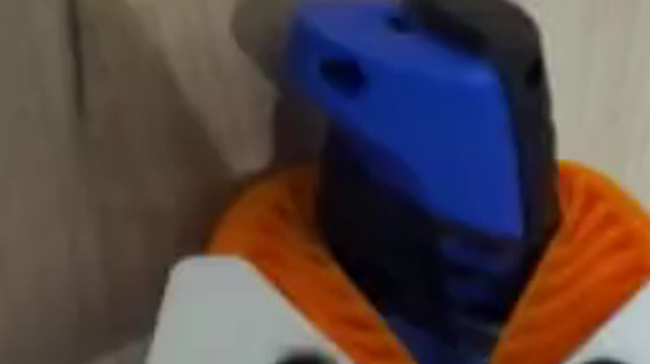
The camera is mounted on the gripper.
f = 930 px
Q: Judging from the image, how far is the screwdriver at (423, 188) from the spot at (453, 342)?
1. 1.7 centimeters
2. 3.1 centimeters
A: 2
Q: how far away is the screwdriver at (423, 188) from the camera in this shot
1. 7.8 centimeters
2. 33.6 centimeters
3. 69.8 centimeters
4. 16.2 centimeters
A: 4
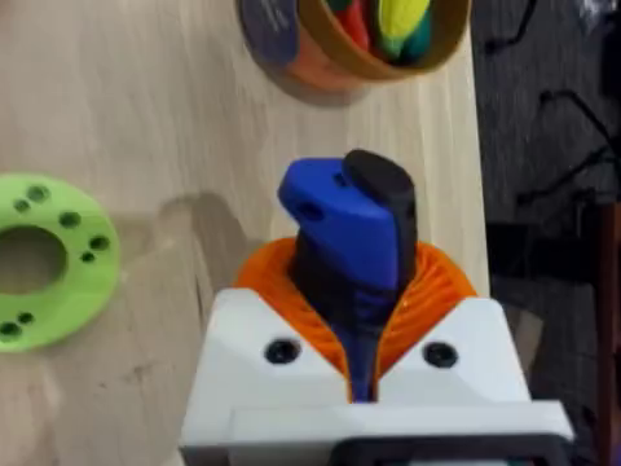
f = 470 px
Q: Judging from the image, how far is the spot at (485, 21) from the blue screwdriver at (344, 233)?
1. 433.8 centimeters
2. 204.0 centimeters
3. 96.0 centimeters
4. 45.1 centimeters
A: 2
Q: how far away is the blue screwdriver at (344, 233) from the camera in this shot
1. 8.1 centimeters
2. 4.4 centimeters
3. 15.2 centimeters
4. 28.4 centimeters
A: 3
